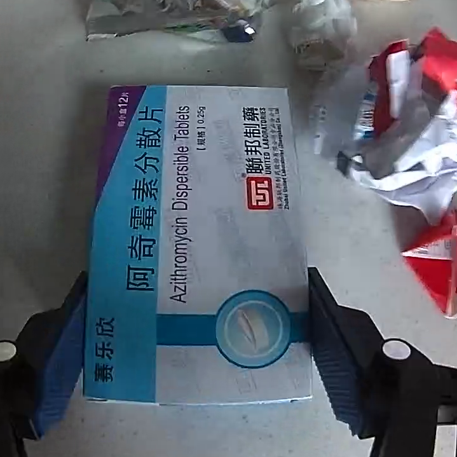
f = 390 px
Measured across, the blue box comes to 6.1 cm.
